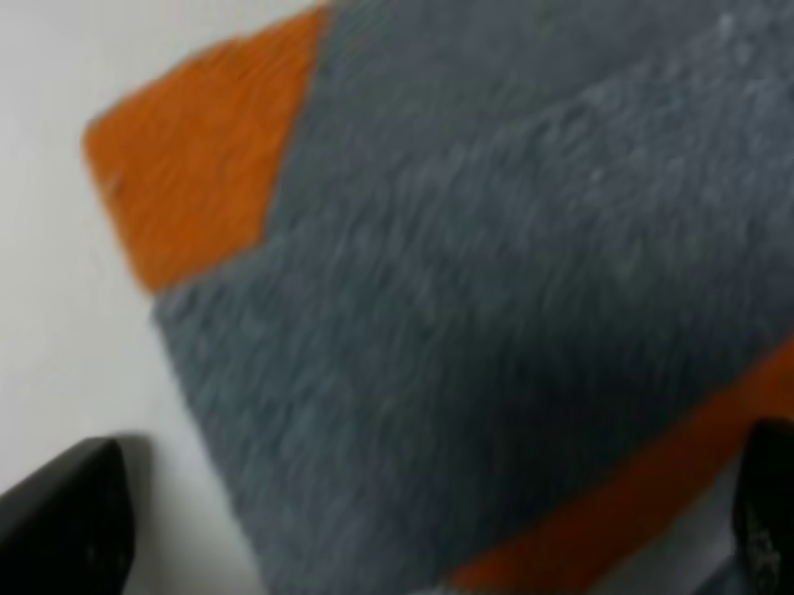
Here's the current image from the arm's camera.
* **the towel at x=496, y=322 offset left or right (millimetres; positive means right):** +11
